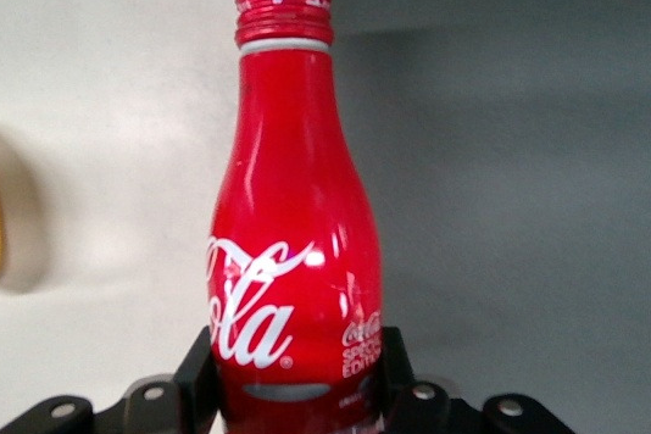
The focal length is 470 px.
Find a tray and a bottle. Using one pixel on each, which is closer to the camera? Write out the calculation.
Tray: at (84, 54), depth ≈ 21.1 cm
Bottle: at (293, 243), depth ≈ 11.6 cm
Compare the depths: 11.6 < 21.1
Closer to the camera: bottle
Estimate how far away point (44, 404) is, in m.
0.10
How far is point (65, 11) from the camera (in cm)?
20.7
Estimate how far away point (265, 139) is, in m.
0.12
